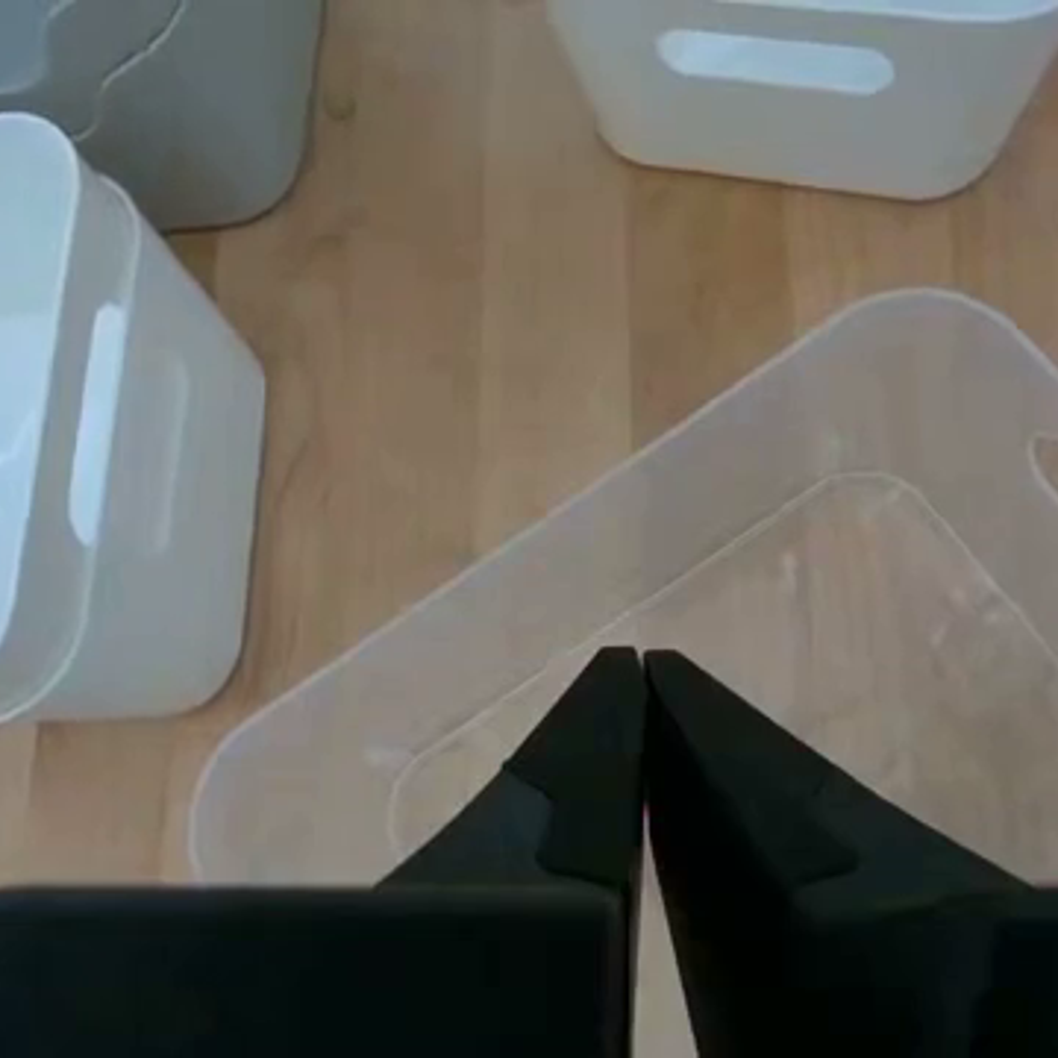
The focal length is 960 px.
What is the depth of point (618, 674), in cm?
9.9
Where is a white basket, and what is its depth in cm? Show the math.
Position in the image: (824, 92)
Edges: (592, 99), (1027, 99)
Apparent size = 1027 − 592 = 435 px
True size ≈ 11.4 cm
Distance = focal length × true size / apparent size = 960 × 11.4 / 435 = 25.2 cm
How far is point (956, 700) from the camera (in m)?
0.246
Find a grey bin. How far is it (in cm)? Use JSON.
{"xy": [171, 77], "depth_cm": 26.2}
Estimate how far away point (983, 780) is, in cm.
24.0
